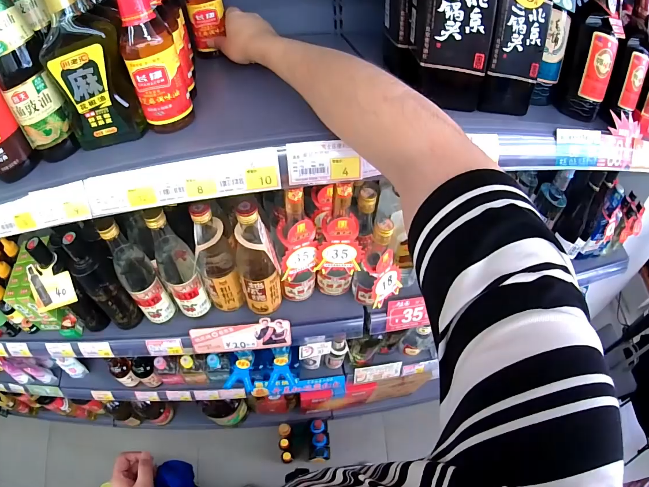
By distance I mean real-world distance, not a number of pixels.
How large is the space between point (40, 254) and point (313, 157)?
1.492 feet

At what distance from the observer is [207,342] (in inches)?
23.98

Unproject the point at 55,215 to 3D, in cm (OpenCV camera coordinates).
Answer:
(-27.9, -3.4, 29.4)

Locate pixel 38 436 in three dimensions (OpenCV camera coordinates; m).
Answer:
(-1.283, 0.929, 1.068)

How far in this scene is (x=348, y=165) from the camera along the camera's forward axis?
0.337 metres

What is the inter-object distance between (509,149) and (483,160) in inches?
7.64

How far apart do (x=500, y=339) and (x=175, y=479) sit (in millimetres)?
423

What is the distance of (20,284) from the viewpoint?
0.482m

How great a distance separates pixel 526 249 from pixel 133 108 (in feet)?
1.165

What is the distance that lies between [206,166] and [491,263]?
254 mm

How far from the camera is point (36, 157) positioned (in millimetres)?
300

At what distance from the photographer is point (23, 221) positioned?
284mm

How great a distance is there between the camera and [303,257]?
0.557 metres

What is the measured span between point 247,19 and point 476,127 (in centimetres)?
28.4

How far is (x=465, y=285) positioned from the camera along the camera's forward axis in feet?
0.572

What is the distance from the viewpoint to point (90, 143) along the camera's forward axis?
0.312 metres

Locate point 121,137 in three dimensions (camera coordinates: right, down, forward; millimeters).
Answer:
(-207, -116, 317)

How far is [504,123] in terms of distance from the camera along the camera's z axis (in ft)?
1.180
